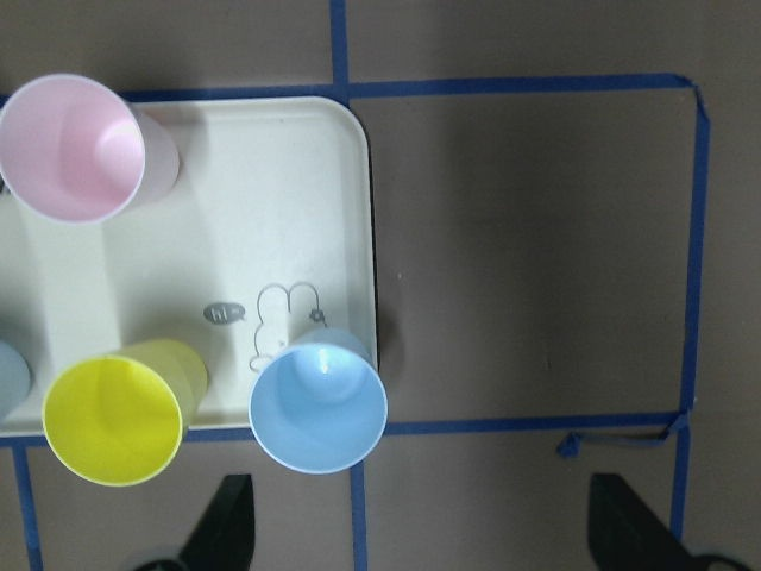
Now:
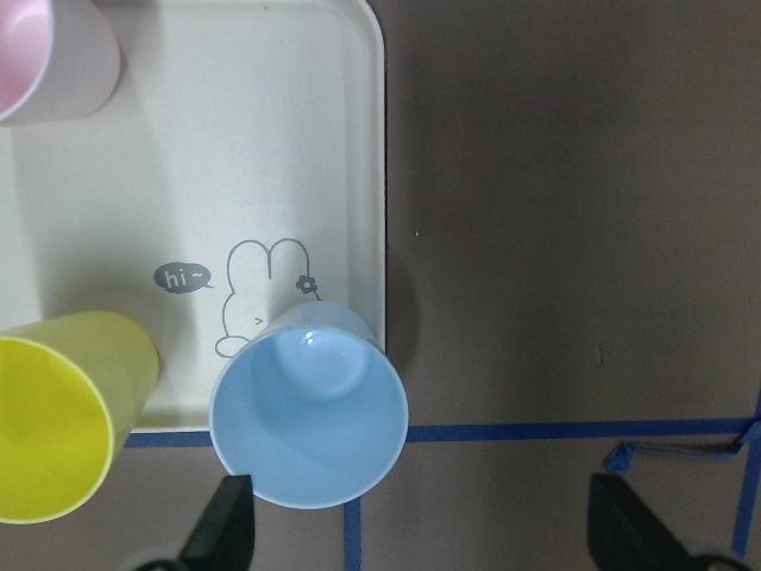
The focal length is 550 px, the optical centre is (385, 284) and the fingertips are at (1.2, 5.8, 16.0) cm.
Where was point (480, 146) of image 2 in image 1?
[444, 210]
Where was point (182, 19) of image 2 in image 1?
[223, 131]
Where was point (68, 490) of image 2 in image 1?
[147, 464]
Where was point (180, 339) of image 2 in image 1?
[222, 359]
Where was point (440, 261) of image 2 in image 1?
[417, 296]
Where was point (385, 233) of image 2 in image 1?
[374, 276]
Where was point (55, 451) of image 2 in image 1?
[138, 437]
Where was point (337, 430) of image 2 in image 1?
[342, 421]
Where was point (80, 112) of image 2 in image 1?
[152, 199]
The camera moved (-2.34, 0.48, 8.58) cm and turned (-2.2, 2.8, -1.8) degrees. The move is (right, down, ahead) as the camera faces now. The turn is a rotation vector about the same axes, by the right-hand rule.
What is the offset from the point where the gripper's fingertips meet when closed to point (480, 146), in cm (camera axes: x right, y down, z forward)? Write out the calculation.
Same point in image 1: (444, 210)
Lens distortion: small
Without the rotation = (444, 210) rotated by (2.2, -2.8, 1.8) degrees = (420, 190)
Shift in x = 420 - 480 = -60 px
Pixels from centre = 420 - 385 = 35 px
Depth = (focal length * move right - pixels from centre * move ahead) / shift = (550 * (-2.34) - 35 * 8.58) / (-60) = (-1287 - 300.3) / (-60) = -1587.3 / (-60) = 26.5 cm
Right of the camera = (x - centre x) * depth / focal length = (480 - 385) * 26.5 / 550 = 4.6 cm
Down from the camera = (y - centre y) * depth / focal length = (146 - 284) * 26.5 / 550 = -6.6 cm
Offset = (right, down, depth) - fingertips = (4.6, -6.6, 26.5) - (1.2, 5.8, 16.0) = (3.4, -12.4, 10.5) cm
Between the fingers? no
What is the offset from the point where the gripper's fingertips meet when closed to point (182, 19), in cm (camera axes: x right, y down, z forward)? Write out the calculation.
Same point in image 1: (223, 131)
Lens distortion: small
Without the rotation = (223, 131) rotated by (2.2, -2.8, 1.8) degrees = (197, 100)
Shift in y = 100 - 19 = 81 px
Pixels from centre = 100 - 284 = -184 px
Depth = (focal length * move down - pixels from centre * move ahead) / shift = (550 * 0.48 - (-184) * 8.58) / 81 = (264 - (-1578.72)) / 81 = 1842.72 / 81 = 22.7 cm
Right of the camera = (x - centre x) * depth / focal length = (182 - 385) * 22.7 / 550 = -8.4 cm
Down from the camera = (y - centre y) * depth / focal length = (19 - 284) * 22.7 / 550 = -10.9 cm
Offset = (right, down, depth) - fingertips = (-8.4, -10.9, 22.7) - (1.2, 5.8, 16.0) = (-9.6, -16.7, 6.7) cm
Between the fingers? no
